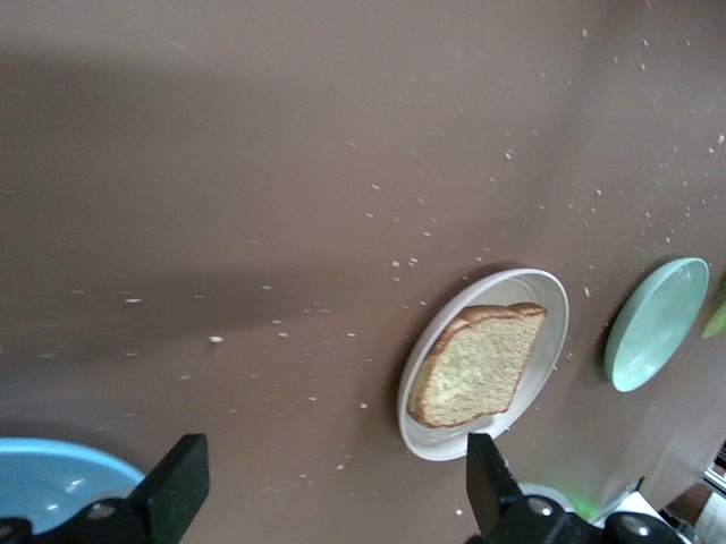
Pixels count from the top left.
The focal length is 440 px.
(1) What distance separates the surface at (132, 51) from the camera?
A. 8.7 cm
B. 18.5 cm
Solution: B
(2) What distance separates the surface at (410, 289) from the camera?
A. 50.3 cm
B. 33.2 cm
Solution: B
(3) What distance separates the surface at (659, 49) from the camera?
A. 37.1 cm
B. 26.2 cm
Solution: A
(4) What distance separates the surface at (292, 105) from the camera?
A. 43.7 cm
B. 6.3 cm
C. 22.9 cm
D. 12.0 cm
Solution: C
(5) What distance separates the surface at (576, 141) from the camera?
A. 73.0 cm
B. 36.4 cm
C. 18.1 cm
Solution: B
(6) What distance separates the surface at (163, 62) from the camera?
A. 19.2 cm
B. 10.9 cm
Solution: A
